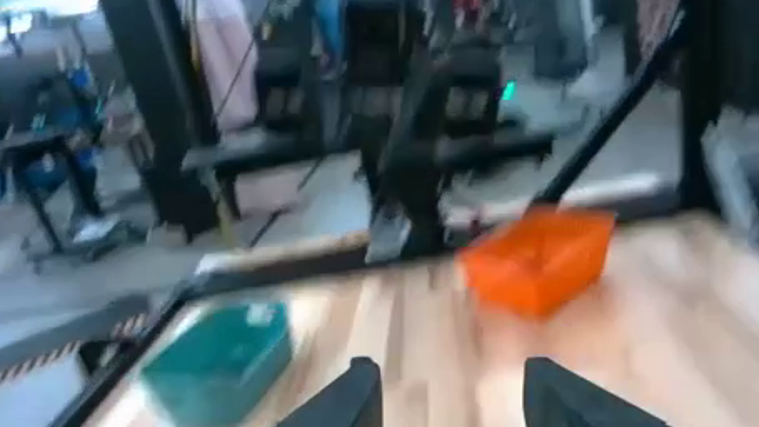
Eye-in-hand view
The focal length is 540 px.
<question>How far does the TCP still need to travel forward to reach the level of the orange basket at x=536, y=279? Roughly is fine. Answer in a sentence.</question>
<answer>The fingertips would draw level with the orange basket at x=536, y=279 after a forward move of 39 cm.</answer>
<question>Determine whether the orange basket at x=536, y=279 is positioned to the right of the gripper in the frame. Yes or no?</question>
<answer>yes</answer>
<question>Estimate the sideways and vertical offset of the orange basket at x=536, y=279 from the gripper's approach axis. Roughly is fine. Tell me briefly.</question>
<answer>Shift 11 cm right and 12 cm down.</answer>
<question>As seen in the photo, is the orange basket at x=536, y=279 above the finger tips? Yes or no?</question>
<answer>Yes.</answer>
